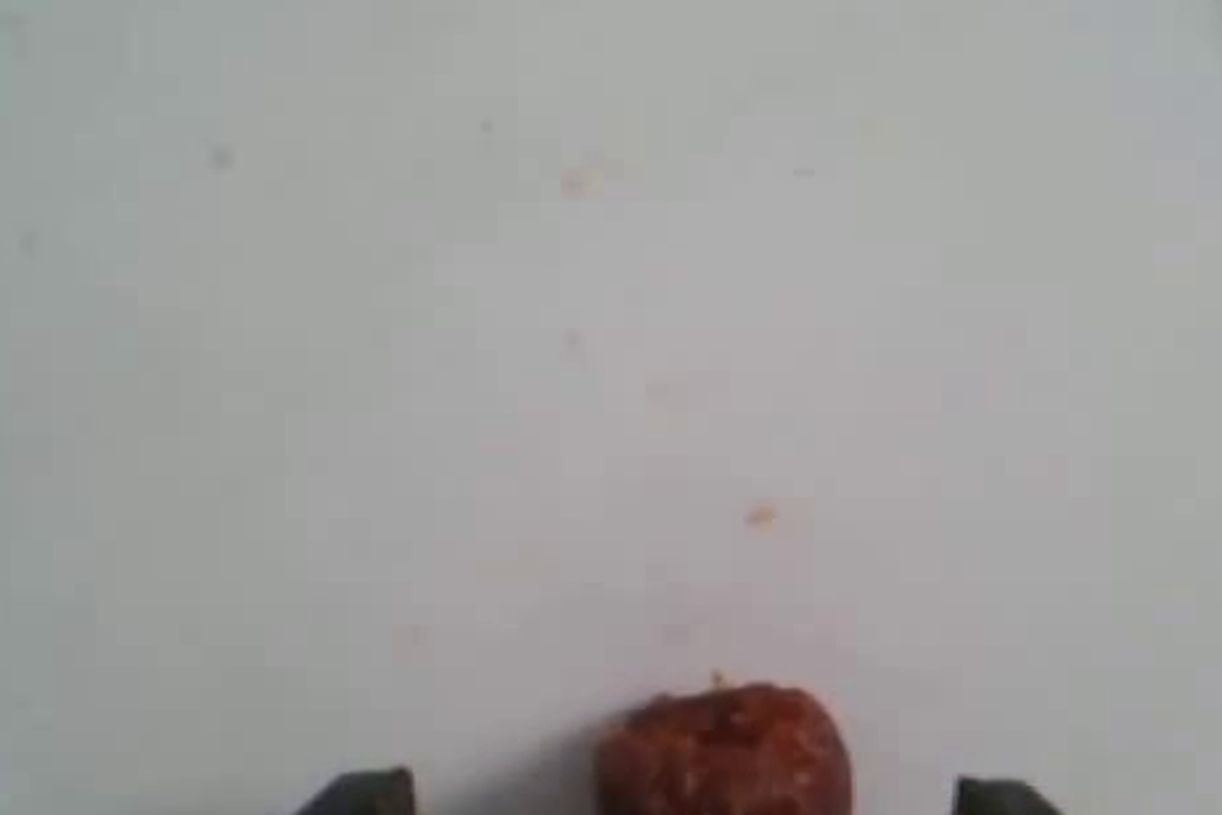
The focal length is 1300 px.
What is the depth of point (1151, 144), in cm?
14.0
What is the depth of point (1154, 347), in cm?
14.2
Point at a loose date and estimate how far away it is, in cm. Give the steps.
Position in the image: (728, 805)
Opposite edges: (599, 811), (853, 811)
Size in the image = 853 − 599 = 254 px
Physical size ≈ 2.5 cm
Distance from the camera = focal length × physical size ÷ size in the image = 1300 × 2.5 ÷ 254 = 12.8 cm
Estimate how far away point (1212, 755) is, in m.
0.147
